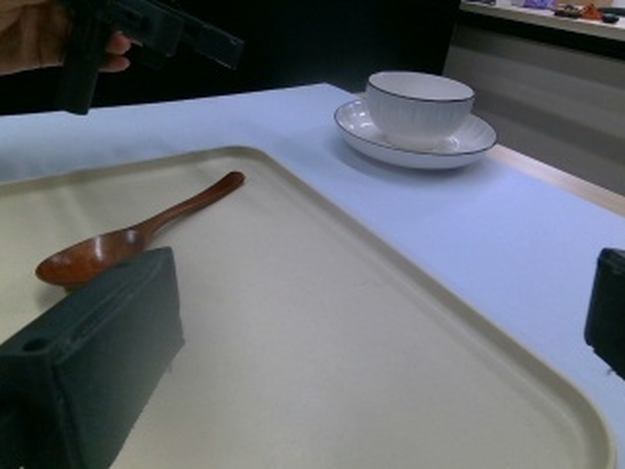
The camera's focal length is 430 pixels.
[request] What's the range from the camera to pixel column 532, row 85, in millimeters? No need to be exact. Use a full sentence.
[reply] Pixel column 532, row 85 appears at a camera distance of 1416 millimetres.
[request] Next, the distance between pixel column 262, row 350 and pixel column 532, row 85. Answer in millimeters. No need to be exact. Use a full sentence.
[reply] As the crow flies, pixel column 262, row 350 to pixel column 532, row 85 is 1540 millimetres.
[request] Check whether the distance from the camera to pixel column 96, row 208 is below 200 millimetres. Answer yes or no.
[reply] No
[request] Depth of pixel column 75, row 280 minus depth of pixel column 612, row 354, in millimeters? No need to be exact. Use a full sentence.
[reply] The range offset of pixel column 75, row 280 beyond pixel column 612, row 354 is 177 millimetres.
